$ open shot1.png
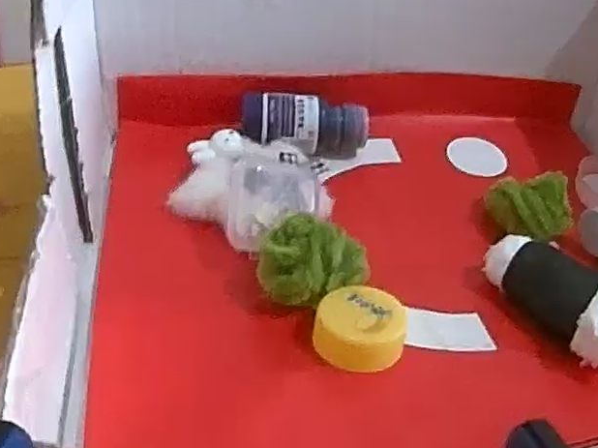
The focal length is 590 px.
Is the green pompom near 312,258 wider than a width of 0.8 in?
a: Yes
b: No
a

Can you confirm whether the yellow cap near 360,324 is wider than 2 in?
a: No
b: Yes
a

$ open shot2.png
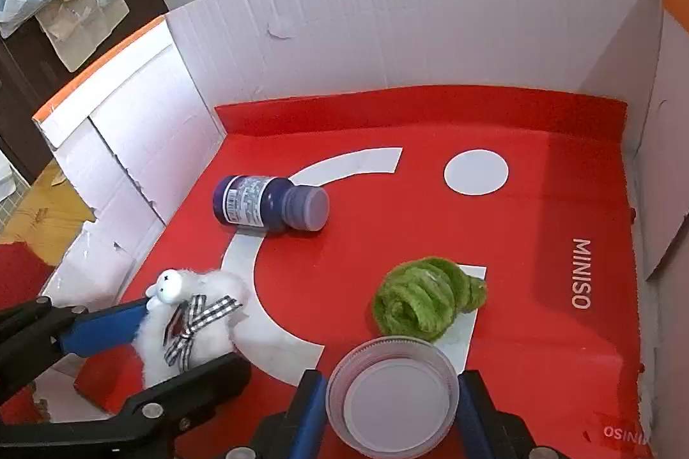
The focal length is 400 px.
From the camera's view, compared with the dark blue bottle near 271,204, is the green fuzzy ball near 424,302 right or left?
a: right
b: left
a

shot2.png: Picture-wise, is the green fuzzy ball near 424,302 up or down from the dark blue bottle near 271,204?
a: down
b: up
a

